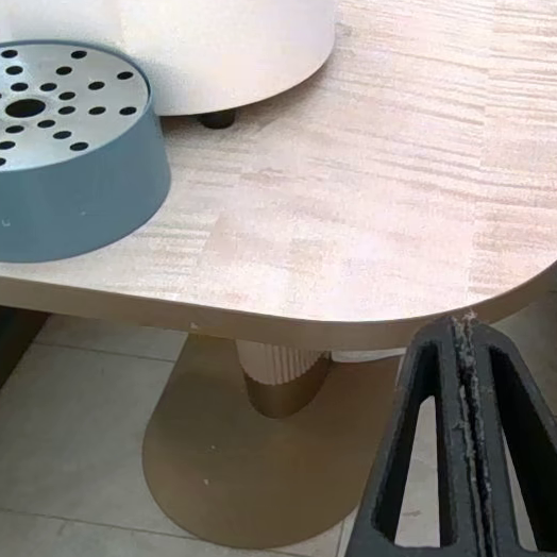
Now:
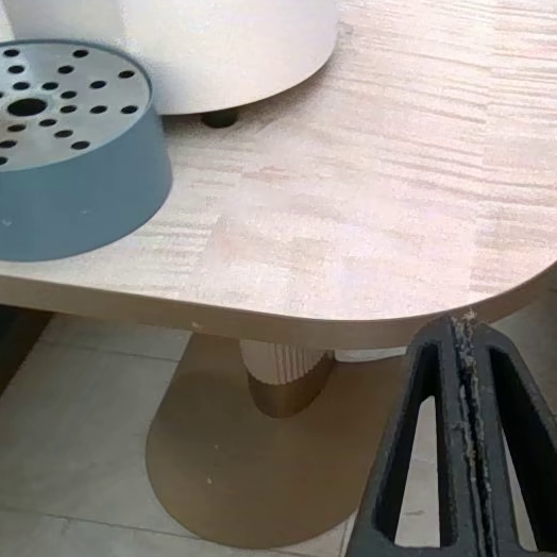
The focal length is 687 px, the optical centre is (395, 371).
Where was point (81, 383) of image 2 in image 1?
[77, 383]
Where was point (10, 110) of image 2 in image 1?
[8, 110]
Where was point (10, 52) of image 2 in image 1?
[8, 53]
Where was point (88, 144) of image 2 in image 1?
[87, 145]
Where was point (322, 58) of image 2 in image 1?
[320, 60]
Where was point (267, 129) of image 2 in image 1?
[265, 130]
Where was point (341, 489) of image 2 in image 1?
[339, 489]
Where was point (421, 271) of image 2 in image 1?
[419, 272]
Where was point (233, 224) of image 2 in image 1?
[231, 226]
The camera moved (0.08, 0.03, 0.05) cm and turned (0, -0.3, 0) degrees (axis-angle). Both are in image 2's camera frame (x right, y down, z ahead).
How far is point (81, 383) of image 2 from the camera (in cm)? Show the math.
Match in image 1: (77, 383)
Lens distortion: small
Corrected for the turn = (77, 383) rotated by (0, 0.3, 0) degrees = (81, 383)
Parallax in x = 81 - 81 = 0 px, too small to triangulate
Depth ≈ 117.6 cm
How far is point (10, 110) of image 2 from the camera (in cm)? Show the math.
Match in image 1: (8, 110)
Lens distortion: small
Corrected for the turn = (8, 110) rotated by (0, 0.3, 0) degrees = (13, 111)
Parallax in x = 13 - 10 = 3 px, too small to triangulate
Depth ≈ 31.6 cm
